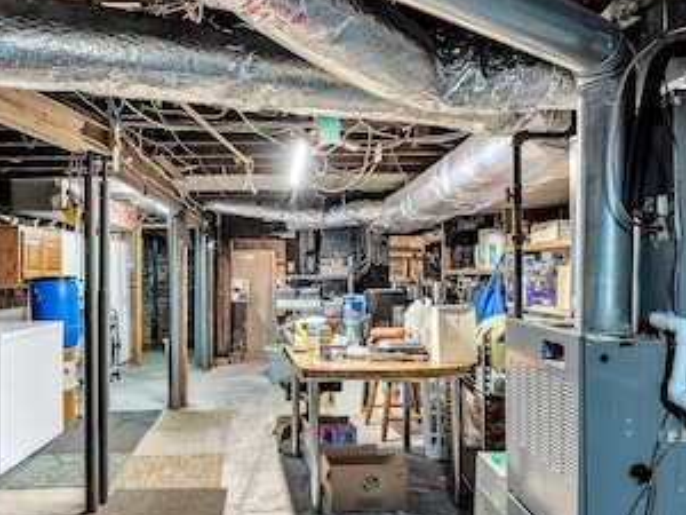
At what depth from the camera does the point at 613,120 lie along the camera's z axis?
1755 millimetres

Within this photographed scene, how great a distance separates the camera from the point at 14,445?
404 centimetres

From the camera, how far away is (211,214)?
8.27 meters

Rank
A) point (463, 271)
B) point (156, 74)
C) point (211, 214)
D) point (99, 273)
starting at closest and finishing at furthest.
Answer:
point (156, 74)
point (99, 273)
point (463, 271)
point (211, 214)

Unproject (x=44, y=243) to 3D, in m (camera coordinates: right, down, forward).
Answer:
(-2.59, -0.11, 5.18)

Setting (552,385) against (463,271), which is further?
(463,271)

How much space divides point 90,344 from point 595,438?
276cm

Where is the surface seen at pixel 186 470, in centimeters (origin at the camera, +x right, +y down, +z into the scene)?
(-108, 146, 409)

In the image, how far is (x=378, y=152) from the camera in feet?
14.0

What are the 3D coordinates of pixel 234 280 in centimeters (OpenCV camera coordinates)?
(-165, 36, 912)

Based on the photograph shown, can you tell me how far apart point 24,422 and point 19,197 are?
76.2 inches

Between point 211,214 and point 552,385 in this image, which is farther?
point 211,214

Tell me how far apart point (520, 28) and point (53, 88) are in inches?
51.7

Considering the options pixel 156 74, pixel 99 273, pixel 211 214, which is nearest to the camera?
pixel 156 74

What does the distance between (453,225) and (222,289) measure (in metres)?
3.70

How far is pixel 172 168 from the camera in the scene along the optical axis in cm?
501

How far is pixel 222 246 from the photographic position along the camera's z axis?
896 cm

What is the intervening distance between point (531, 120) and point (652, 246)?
0.74 m

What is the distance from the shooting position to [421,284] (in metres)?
7.10

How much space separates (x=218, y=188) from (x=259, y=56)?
15.8 feet

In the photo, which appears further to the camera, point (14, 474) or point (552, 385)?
point (14, 474)

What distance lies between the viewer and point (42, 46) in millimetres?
1624

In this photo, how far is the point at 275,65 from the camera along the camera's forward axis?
1.87m
